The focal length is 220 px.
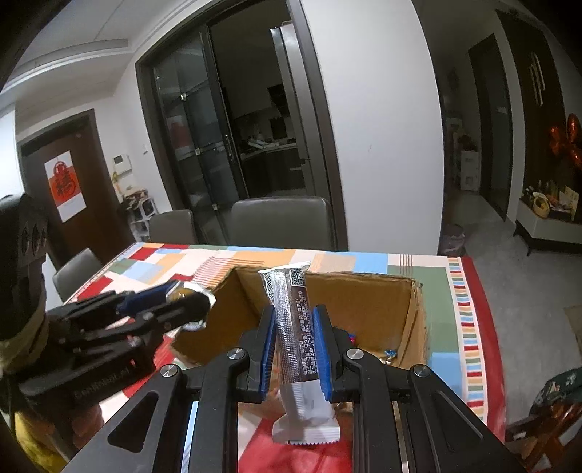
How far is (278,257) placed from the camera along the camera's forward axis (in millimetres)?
590

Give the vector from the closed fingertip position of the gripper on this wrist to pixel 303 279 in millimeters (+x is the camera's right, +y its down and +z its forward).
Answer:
(4, -20, -1)

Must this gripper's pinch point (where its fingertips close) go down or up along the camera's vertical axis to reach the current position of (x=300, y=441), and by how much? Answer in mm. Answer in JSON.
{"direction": "down", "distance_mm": 54}

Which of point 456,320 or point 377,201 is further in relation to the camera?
point 377,201

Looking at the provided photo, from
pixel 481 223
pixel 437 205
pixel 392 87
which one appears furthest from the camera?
pixel 481 223

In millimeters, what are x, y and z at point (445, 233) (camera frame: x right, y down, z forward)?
(1111, -125, 1382)

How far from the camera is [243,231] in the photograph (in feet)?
2.445

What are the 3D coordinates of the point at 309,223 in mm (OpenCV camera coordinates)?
(41, -76, 637)

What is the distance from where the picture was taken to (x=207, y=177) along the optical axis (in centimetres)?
171.1

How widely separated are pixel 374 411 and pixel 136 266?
982mm

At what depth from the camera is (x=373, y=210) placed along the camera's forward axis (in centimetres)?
125.8

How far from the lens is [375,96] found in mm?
888

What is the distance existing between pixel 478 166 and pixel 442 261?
309.6 cm

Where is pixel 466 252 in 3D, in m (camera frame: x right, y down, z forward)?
(1.424, 0.017, 1.465)

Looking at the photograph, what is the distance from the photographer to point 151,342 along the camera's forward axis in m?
0.090

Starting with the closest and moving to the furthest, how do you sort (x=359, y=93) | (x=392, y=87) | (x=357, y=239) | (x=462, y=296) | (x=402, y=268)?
(x=462, y=296) → (x=402, y=268) → (x=392, y=87) → (x=359, y=93) → (x=357, y=239)

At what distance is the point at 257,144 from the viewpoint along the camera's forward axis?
3377 mm

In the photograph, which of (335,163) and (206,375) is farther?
(335,163)

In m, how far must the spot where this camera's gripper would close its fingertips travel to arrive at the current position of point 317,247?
0.509

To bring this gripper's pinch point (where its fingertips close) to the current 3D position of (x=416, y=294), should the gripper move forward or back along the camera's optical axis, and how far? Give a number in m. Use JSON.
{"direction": "forward", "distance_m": 0.070}

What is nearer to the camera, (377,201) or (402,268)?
(402,268)

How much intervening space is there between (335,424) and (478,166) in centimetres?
355.0

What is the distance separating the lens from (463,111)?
82.81 inches

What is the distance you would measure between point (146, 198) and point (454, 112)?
4274 mm

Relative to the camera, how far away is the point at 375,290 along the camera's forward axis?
0.771 feet

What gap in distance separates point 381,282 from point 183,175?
6.749 ft

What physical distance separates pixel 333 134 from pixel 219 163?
0.939 meters
